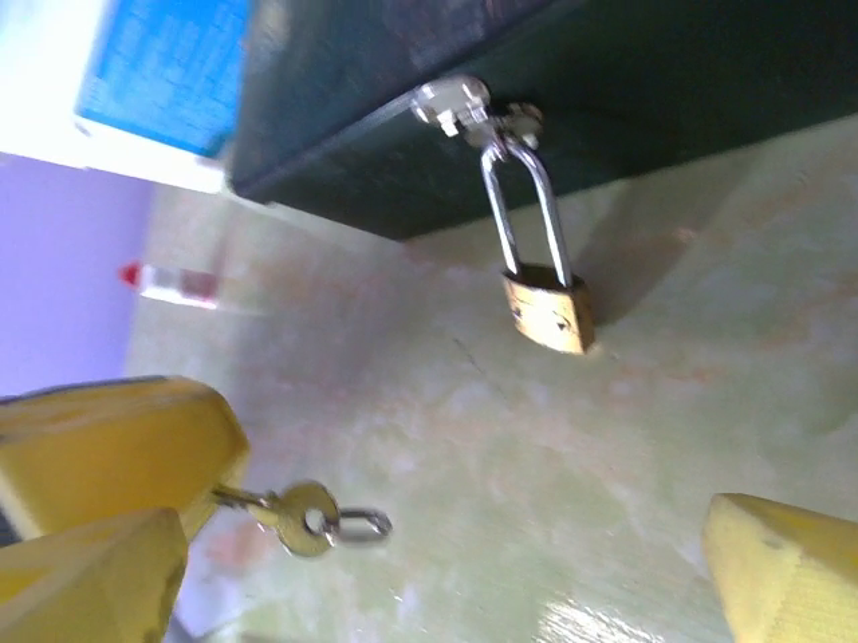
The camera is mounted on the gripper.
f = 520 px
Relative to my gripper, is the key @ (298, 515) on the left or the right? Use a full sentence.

From the hand's current position, the key @ (298, 515) is to the left.

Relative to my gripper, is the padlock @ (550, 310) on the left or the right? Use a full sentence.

From the hand's current position, the padlock @ (550, 310) is to the right.

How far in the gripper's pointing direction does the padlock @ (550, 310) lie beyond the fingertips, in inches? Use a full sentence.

The padlock @ (550, 310) lies ahead of the gripper tips, along the gripper axis, by 3 in.

